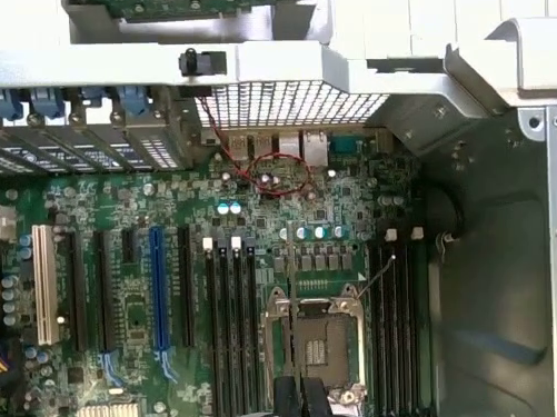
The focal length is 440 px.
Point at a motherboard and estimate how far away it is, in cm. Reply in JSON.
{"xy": [155, 286], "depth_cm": 32.6}
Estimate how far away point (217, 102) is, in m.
0.250
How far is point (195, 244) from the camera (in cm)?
33.4
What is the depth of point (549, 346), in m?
0.199
